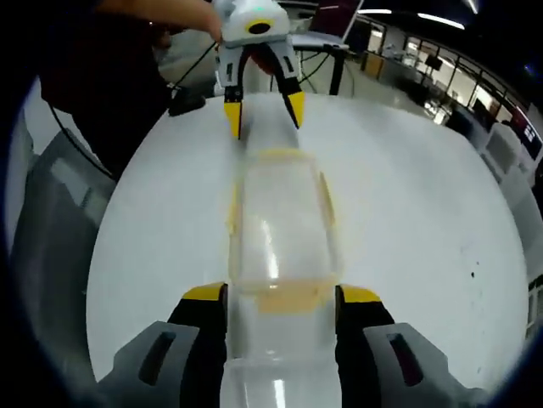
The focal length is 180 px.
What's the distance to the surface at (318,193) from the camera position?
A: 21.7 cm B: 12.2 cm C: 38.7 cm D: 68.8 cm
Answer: A
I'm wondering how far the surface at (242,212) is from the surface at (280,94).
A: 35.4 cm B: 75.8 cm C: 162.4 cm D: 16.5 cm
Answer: A
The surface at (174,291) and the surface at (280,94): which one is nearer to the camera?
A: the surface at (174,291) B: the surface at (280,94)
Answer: A
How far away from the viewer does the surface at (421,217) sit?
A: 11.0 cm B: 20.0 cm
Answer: B
